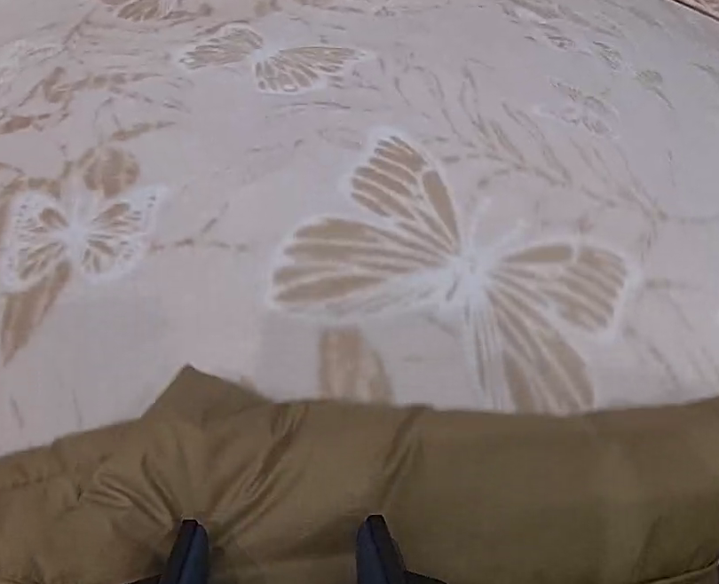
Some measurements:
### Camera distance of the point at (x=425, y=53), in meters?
0.334 m

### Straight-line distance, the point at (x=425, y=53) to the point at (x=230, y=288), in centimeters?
23.2 cm

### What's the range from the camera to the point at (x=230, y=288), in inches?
7.3 in

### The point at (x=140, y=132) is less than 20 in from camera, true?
yes

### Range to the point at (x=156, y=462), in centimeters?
11.1 cm

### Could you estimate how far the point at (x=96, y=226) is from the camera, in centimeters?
19.9 cm

